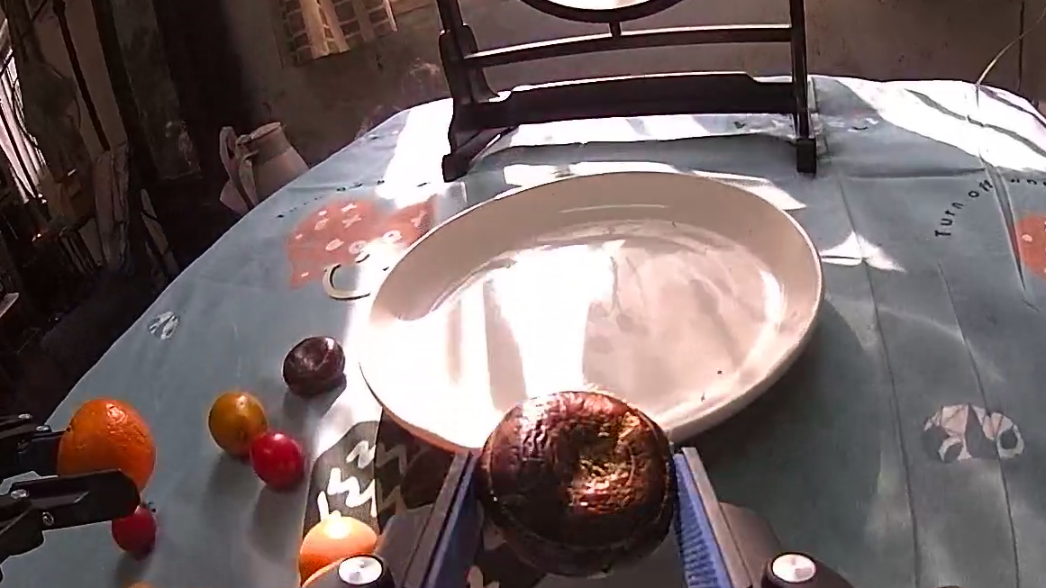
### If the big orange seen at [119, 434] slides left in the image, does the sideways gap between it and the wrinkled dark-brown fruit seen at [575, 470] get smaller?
No

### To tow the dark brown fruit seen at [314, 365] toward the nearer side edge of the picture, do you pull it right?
No

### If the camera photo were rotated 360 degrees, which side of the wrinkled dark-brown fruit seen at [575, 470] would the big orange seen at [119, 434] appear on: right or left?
Left

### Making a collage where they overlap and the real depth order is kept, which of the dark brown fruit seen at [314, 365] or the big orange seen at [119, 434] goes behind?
The dark brown fruit

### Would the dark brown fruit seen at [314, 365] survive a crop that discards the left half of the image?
No

